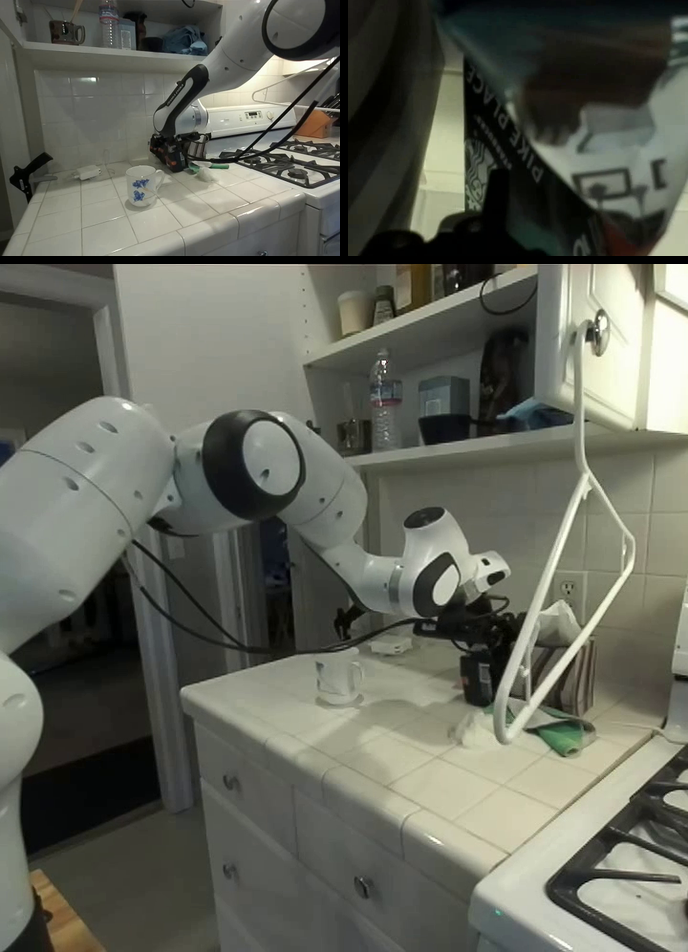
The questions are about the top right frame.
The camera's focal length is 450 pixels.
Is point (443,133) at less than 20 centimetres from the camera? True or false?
false
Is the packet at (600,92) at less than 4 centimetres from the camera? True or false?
false
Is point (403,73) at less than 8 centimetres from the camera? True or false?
false
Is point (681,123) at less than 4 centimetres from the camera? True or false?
false
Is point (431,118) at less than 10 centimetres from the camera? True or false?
false
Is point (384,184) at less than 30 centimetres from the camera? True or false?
true
